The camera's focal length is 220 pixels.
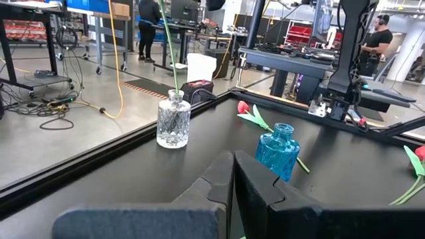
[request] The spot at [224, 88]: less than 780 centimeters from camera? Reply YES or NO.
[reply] YES
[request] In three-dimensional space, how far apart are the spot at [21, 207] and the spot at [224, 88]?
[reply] It comes to 375 centimeters.
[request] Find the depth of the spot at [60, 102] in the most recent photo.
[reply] Approximately 248 centimeters.
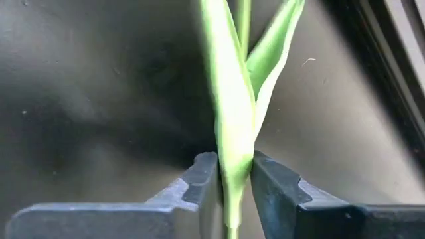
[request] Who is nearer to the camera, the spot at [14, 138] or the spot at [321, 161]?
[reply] The spot at [14, 138], I think.
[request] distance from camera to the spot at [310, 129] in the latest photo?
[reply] 11 centimeters or so.
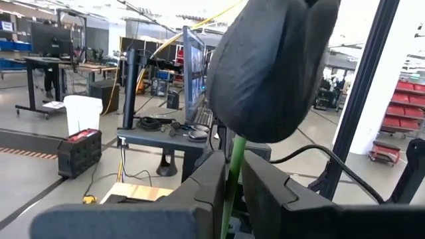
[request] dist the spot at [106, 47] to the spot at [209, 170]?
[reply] I get 558 centimeters.
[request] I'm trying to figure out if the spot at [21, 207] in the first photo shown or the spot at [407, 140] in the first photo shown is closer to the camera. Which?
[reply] That's the spot at [21, 207] in the first photo shown.
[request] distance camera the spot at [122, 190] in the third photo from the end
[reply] Depth: 30 centimeters.
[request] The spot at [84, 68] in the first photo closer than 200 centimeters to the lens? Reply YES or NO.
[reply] NO
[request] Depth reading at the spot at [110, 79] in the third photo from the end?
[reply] 351 centimeters.
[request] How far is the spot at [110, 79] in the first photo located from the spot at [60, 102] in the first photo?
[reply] Around 114 centimeters.
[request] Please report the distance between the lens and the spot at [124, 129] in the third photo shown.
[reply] That's 107 centimeters.
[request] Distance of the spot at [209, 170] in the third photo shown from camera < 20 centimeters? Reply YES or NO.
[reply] YES
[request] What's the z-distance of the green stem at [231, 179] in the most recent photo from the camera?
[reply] Somewhere near 10 centimeters.
